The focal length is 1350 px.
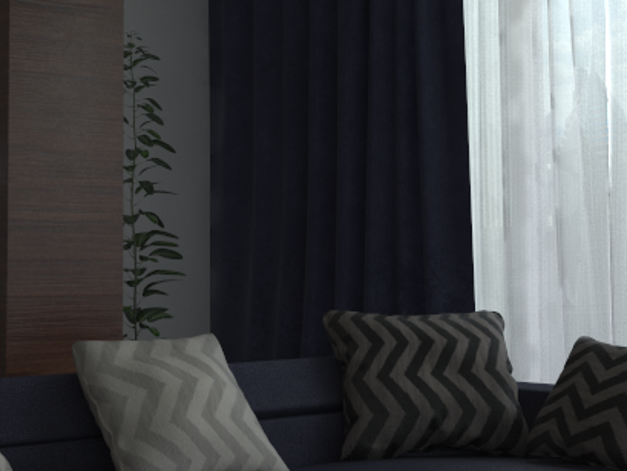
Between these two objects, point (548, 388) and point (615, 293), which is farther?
point (615, 293)

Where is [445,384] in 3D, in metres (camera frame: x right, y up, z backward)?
(0.39, -0.44, -4.04)

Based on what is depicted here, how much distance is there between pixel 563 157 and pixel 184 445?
207 cm

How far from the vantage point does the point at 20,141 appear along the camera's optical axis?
451 centimetres

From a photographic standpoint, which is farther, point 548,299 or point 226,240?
point 226,240

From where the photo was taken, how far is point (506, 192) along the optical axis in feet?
16.5

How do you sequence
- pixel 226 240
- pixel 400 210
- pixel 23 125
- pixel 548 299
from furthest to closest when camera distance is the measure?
pixel 226 240, pixel 400 210, pixel 548 299, pixel 23 125

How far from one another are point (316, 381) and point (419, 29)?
69.4 inches

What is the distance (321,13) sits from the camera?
5.73 metres

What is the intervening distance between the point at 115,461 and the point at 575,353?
56.0 inches

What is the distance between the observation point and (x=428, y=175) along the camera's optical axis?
5.26 meters

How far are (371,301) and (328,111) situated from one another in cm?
86

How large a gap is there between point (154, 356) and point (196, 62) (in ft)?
9.79

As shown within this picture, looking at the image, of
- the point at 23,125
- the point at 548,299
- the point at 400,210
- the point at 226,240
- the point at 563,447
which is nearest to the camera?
the point at 563,447

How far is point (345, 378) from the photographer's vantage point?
161 inches

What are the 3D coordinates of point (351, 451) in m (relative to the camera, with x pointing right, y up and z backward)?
(0.11, -0.63, -3.97)

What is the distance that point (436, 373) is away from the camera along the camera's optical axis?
4.07 meters

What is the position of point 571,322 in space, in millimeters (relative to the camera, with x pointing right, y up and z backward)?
(913, -308, -4827)

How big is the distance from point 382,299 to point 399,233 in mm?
286

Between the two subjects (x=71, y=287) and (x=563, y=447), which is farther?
(x=71, y=287)

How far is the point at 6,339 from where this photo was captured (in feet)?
14.6

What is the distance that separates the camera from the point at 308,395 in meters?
4.05

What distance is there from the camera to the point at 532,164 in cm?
503
